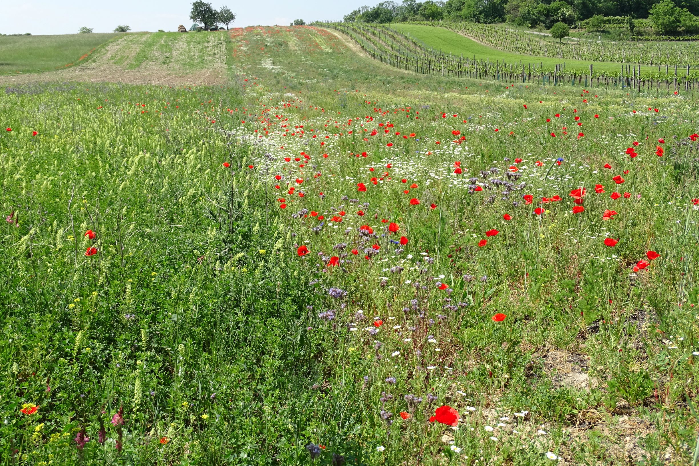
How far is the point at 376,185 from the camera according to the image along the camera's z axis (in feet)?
19.6

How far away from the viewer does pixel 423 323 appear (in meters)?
3.11

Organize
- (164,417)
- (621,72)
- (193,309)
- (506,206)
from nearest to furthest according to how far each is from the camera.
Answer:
(164,417) < (193,309) < (506,206) < (621,72)

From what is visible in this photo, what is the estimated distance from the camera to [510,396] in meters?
2.46

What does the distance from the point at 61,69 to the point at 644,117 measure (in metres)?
44.7

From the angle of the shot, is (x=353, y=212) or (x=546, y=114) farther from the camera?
(x=546, y=114)

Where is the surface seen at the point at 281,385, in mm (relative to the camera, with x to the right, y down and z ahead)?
(-419, 934, 2473)

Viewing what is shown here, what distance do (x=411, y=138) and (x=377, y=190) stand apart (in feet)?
10.1

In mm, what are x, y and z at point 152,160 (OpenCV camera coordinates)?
(-3196, -1168, 6523)

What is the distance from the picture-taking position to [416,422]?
90.5 inches

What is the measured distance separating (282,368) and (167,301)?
0.99 meters

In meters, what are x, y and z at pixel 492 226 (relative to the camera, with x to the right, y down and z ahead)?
(1.60, -0.07, 4.49)

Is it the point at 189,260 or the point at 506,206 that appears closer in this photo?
the point at 189,260

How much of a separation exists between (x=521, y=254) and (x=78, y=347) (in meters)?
3.56

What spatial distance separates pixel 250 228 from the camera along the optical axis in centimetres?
432

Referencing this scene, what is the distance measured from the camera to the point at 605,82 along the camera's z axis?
77.2ft

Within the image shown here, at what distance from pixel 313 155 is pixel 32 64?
4429 cm

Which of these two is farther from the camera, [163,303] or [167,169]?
[167,169]

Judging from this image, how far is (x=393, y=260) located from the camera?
3871 millimetres

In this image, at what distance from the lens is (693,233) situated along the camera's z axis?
354 cm

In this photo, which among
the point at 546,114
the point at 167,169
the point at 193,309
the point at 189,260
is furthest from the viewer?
the point at 546,114

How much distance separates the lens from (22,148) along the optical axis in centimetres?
693

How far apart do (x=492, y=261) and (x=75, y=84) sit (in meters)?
25.6
